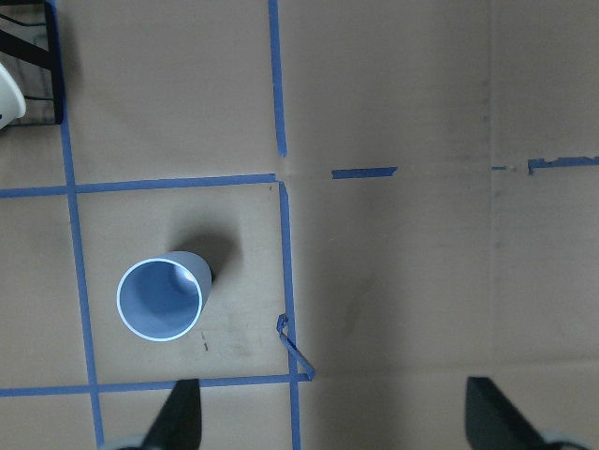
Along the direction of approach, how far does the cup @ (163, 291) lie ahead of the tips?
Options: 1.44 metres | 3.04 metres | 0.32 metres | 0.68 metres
0.32 metres

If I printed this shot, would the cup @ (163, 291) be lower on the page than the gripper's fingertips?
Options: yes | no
no

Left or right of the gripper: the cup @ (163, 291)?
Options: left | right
left

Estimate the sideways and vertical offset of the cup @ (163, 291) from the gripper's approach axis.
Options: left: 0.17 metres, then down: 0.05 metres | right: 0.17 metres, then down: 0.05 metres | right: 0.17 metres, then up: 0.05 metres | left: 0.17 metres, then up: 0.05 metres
left: 0.17 metres, then down: 0.05 metres

